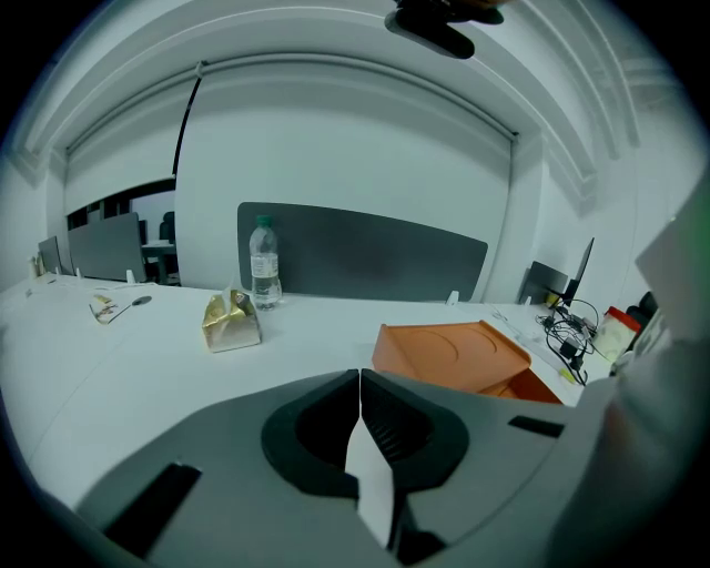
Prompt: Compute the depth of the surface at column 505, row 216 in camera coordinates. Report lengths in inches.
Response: Seen from the camera, the surface at column 505, row 216 lies at a depth of 31.9 in.

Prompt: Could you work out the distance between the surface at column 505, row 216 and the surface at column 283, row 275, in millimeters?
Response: Measured point to point, the surface at column 505, row 216 and the surface at column 283, row 275 are 1258 mm apart.

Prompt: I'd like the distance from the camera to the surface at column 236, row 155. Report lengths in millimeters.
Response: The distance from the camera to the surface at column 236, row 155 is 511 mm.

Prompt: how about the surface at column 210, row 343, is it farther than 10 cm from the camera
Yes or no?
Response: Yes.

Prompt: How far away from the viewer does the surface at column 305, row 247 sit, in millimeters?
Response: The surface at column 305, row 247 is at a depth of 436 mm.

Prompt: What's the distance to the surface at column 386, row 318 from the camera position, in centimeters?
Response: The surface at column 386, row 318 has a depth from the camera of 44.9 cm.

